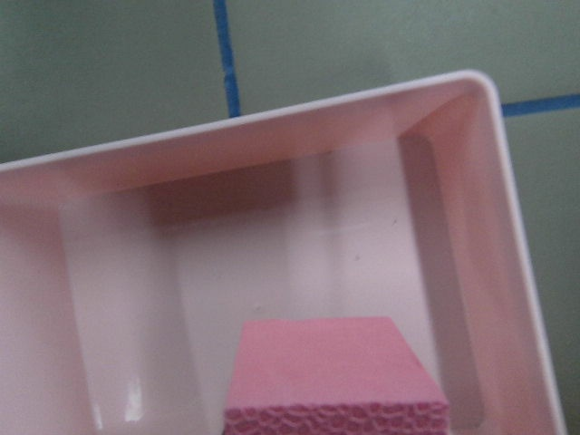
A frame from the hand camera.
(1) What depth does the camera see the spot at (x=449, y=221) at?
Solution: 30.8 cm or so.
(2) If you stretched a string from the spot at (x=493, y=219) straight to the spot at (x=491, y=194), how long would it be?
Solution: I'd say 1.4 cm.
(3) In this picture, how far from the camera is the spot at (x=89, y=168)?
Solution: Close to 26.0 cm.
